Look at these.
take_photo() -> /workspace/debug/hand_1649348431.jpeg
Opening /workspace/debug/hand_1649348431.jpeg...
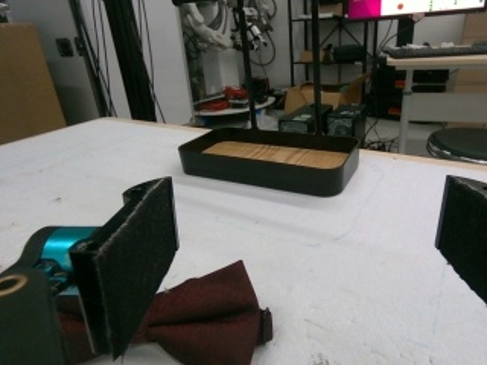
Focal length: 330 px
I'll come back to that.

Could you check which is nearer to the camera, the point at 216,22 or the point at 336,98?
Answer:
point at 336,98
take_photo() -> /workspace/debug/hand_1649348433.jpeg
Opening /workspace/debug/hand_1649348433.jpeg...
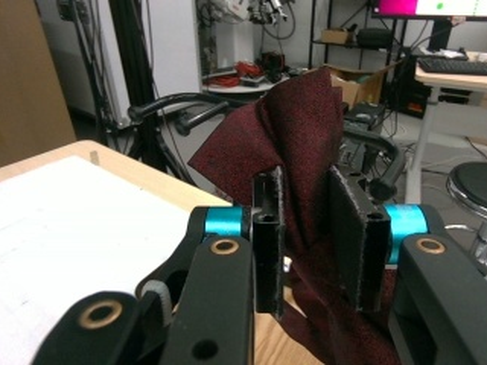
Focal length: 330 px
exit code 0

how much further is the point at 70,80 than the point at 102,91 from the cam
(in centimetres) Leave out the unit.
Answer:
105
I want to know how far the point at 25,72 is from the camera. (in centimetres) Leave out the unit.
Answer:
166
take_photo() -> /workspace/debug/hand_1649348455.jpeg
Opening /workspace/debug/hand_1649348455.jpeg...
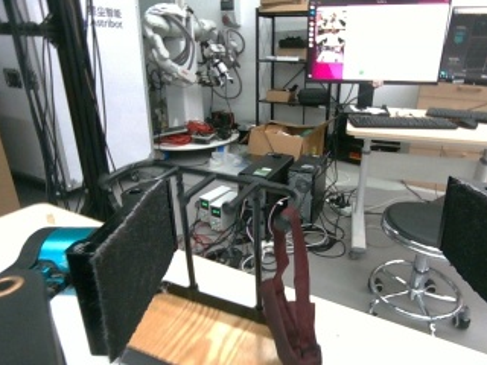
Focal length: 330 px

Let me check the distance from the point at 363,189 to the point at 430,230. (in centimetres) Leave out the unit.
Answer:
78
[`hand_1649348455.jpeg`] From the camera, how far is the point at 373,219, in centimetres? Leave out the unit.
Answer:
192
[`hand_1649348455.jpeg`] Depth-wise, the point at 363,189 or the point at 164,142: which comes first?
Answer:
point at 363,189
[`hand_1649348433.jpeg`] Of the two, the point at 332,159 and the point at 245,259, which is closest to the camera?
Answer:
point at 245,259
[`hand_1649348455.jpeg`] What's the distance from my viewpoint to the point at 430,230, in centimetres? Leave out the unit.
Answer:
98
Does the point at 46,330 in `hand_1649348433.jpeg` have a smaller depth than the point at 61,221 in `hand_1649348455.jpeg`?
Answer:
Yes.
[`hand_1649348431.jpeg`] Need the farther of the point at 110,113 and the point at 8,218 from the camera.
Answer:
point at 110,113
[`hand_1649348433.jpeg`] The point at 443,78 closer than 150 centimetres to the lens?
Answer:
Yes.
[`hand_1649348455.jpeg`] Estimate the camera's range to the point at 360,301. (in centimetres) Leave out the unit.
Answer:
131
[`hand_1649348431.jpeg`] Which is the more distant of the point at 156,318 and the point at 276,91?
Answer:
point at 276,91
